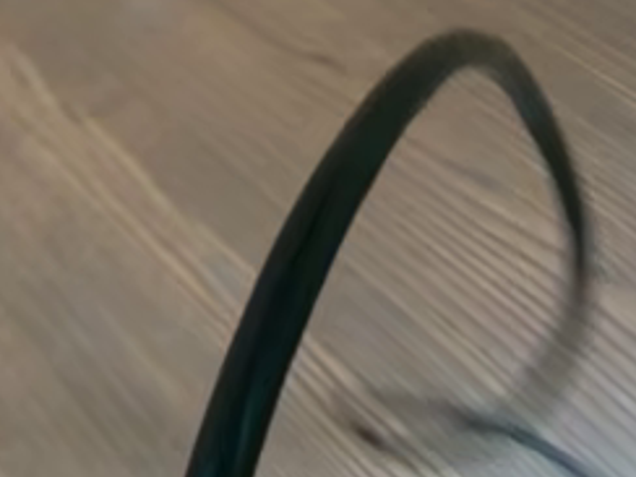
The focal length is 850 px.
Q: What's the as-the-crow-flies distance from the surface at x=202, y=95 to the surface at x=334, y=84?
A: The distance is about 7.6 centimetres.
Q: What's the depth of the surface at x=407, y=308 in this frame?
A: That's 43.2 centimetres.
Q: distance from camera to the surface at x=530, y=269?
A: Roughly 43.7 centimetres from the viewpoint.
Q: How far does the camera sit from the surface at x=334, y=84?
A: Somewhere near 48.7 centimetres.
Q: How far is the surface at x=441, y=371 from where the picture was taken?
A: Depth: 41.9 centimetres.
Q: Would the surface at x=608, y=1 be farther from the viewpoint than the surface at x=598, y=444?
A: yes
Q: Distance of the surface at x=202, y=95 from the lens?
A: About 48.9 centimetres.
